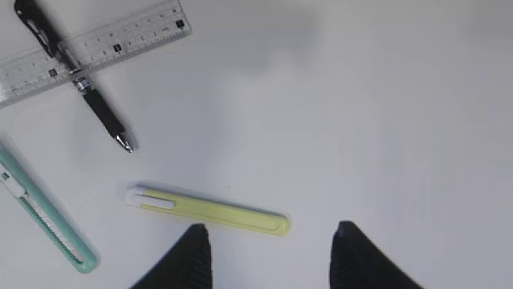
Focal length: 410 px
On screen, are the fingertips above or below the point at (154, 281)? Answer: Above.
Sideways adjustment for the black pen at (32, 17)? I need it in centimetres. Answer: Left 16.8 cm.
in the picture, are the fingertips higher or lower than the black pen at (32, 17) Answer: Lower.
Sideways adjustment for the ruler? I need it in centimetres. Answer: Left 17.0 cm.
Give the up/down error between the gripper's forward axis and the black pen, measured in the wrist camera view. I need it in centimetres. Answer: Up 3.3 cm.
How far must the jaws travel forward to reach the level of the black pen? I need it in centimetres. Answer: About 22.4 cm.
